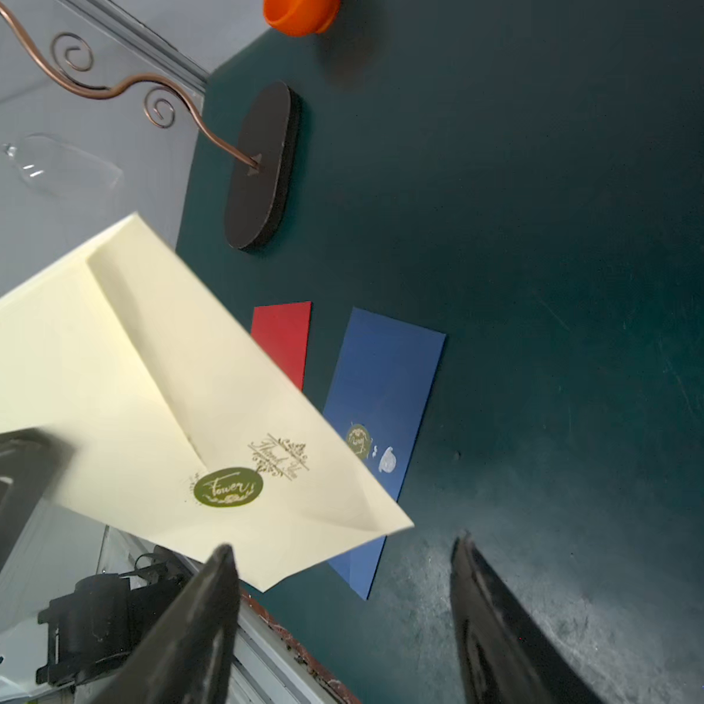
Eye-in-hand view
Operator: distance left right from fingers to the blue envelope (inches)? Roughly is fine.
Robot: 2 in right
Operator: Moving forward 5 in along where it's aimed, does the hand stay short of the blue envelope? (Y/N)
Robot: Y
